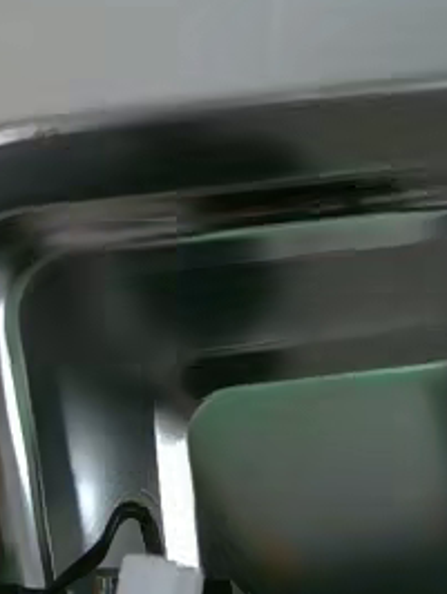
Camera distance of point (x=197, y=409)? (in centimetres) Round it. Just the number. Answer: 17
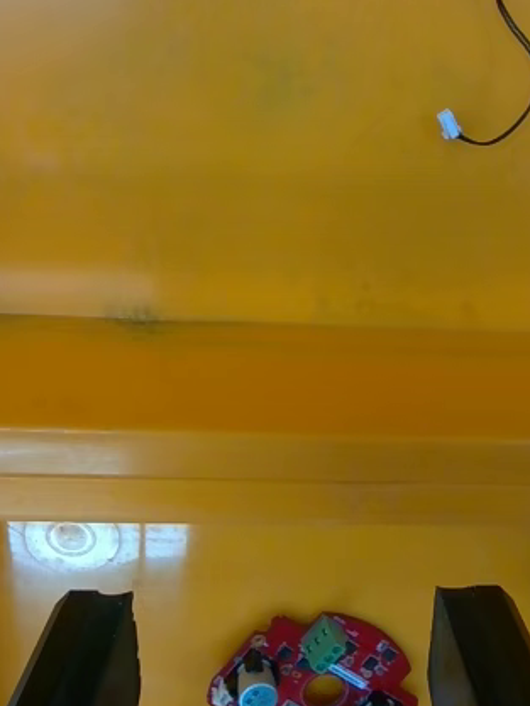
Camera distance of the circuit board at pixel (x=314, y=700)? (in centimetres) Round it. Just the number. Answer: 31
